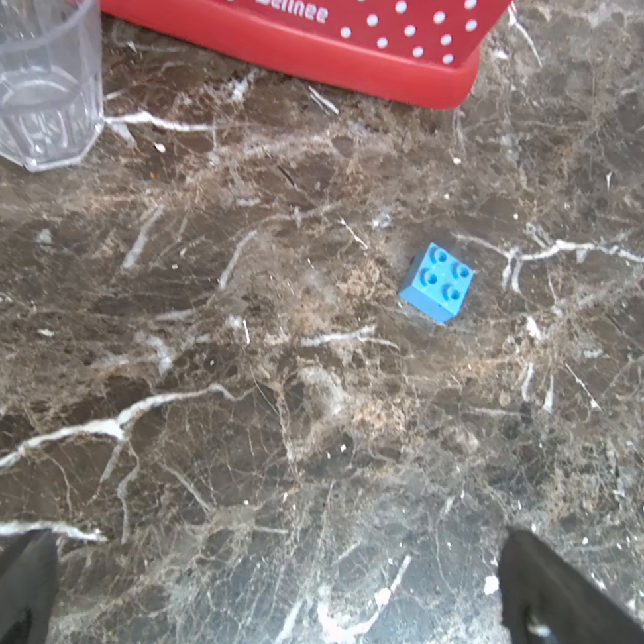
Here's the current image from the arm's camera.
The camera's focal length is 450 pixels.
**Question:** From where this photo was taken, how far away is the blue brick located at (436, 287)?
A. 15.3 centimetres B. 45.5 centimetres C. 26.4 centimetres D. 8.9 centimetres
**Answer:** C.

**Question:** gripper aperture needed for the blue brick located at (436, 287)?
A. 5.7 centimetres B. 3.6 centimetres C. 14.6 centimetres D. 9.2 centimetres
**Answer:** B.

